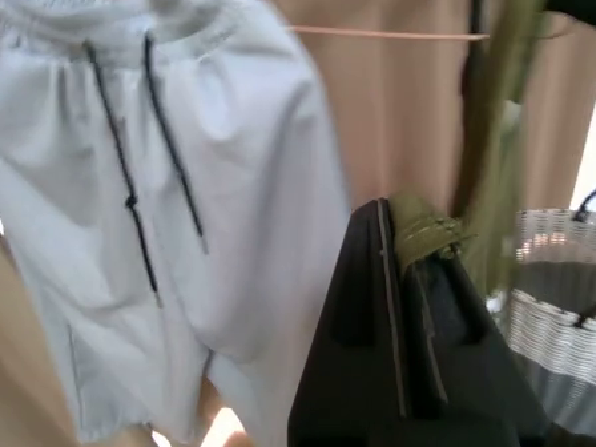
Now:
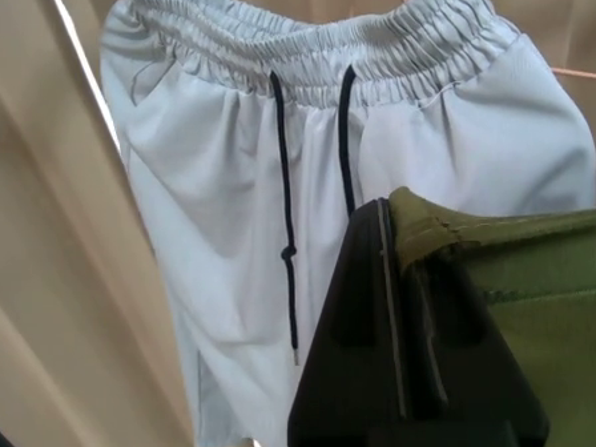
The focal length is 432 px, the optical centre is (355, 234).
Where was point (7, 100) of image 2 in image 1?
out of view
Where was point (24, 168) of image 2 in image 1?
out of view
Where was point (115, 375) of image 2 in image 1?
out of view
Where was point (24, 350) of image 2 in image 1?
out of view
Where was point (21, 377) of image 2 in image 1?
out of view
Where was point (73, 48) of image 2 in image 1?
out of view
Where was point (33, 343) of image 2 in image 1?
out of view
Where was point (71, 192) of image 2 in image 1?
out of view
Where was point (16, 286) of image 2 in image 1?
out of view
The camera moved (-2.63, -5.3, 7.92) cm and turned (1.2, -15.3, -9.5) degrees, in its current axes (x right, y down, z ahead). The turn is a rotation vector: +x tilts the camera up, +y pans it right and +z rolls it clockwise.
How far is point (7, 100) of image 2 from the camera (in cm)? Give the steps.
Same point in image 1: out of view, so can't triangulate
Depth ≈ 44.7 cm
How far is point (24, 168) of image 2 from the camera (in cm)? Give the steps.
Same point in image 1: out of view, so can't triangulate
Depth ≈ 50.7 cm
